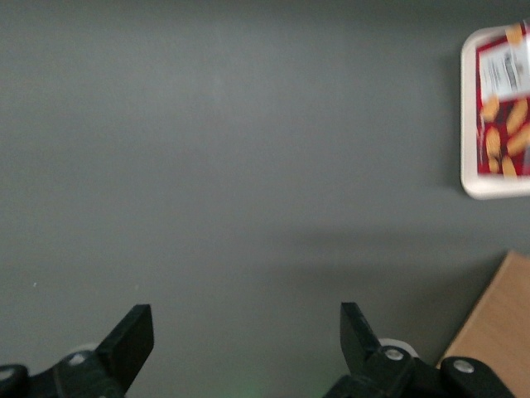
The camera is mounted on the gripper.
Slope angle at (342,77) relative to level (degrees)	0
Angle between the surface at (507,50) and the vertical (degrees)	65
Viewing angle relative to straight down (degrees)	9
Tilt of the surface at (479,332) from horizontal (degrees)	88
